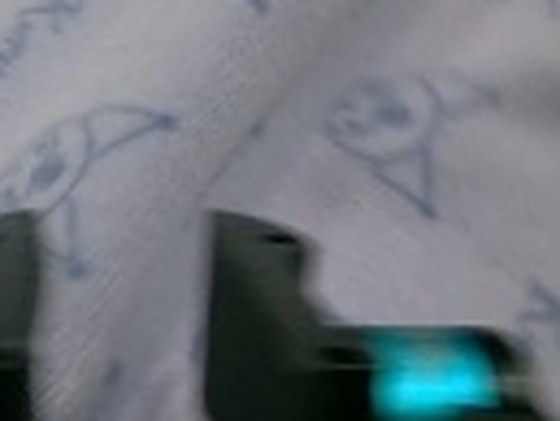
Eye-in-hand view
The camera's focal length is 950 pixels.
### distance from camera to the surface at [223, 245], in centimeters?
10.3cm.

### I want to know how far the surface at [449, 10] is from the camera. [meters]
0.198m.

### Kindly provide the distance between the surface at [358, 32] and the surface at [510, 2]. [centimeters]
3.2cm.

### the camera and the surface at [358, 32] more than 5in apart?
Yep.

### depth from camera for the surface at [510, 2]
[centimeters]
20.0cm.

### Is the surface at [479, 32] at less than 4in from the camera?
Nope.

